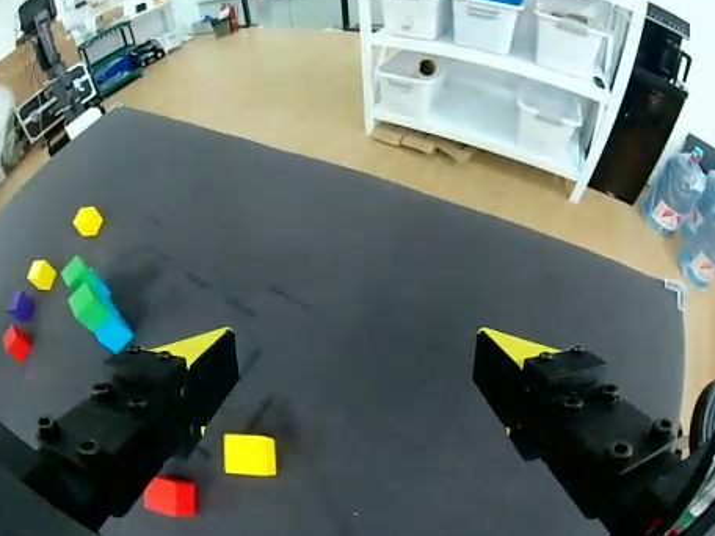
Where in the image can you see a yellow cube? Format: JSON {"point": [250, 455]}
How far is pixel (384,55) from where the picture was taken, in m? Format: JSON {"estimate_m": 1.45}
